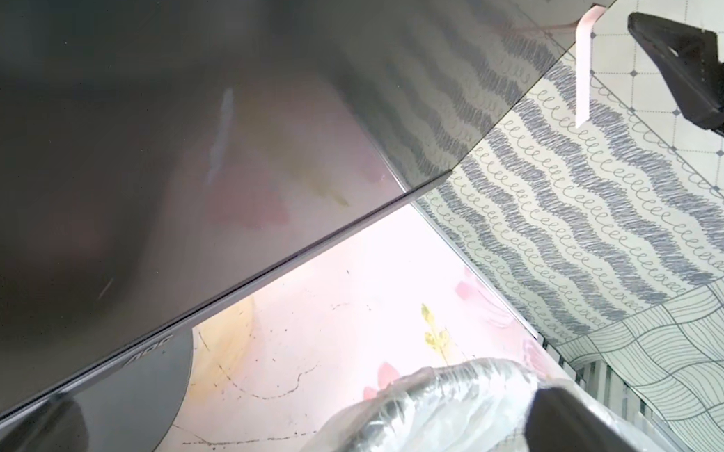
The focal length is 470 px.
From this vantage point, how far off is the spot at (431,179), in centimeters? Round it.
39 cm from the camera.
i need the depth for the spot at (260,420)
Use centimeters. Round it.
Maybe 41 cm.
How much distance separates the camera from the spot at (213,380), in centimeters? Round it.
The depth is 41 cm.
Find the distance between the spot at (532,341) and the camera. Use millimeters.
Roughly 674 mm.
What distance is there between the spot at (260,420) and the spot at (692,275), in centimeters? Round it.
Approximately 53 cm.
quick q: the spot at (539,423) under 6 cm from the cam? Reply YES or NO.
NO
